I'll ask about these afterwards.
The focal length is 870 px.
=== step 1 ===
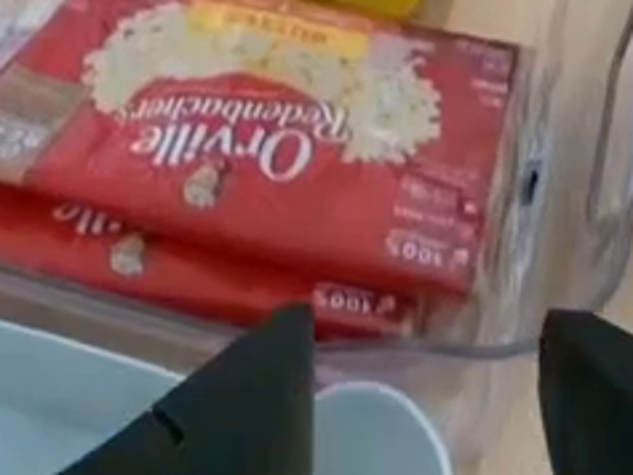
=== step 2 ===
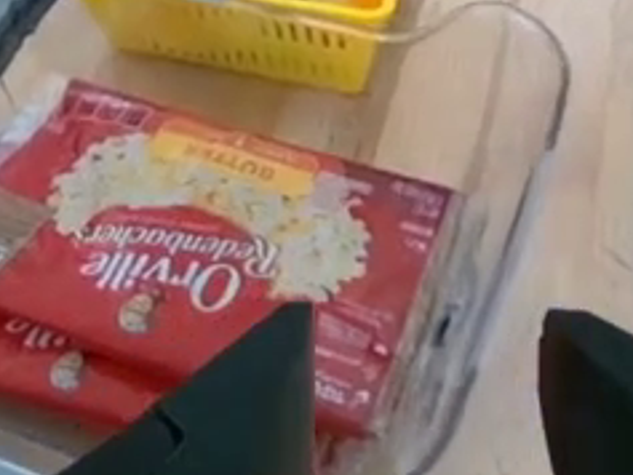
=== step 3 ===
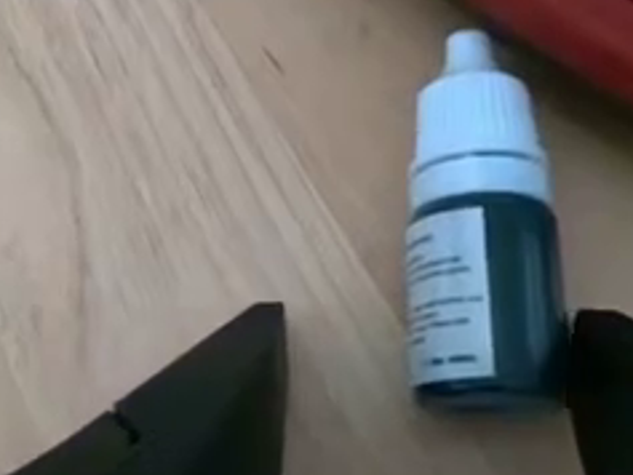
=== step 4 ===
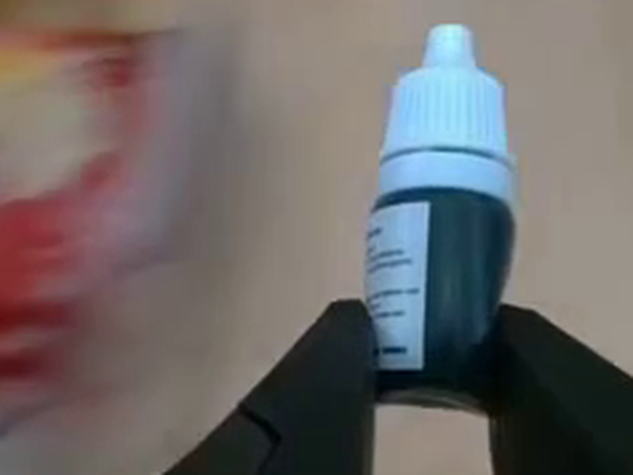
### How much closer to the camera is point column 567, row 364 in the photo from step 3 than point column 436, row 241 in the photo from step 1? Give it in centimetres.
14.2 cm

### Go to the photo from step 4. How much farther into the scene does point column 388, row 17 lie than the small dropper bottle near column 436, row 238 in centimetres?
21.1 cm

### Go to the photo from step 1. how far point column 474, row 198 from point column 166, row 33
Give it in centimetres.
11.4 cm

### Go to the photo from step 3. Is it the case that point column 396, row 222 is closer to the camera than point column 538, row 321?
No

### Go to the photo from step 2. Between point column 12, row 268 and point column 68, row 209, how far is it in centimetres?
2.7 cm

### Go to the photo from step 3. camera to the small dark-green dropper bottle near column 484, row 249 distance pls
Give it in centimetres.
9.5 cm

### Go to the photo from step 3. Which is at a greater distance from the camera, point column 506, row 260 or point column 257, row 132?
Point column 257, row 132

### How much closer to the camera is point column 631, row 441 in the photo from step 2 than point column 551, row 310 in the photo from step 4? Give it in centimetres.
18.0 cm

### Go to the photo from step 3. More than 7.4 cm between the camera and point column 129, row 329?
Yes

